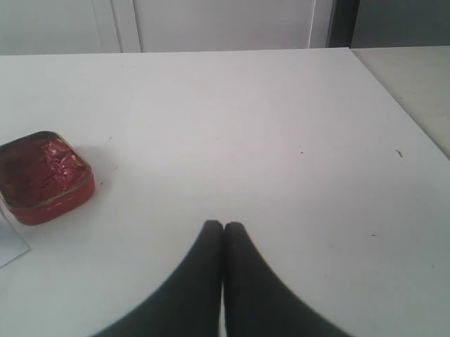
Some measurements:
<question>Would a move to the left bring the gripper in line with the white paper near (13, 246)?</question>
<answer>Yes</answer>
<question>Would moving the gripper 10 centimetres in its pointing direction leave it still before the white paper near (13, 246)?</question>
<answer>Yes</answer>
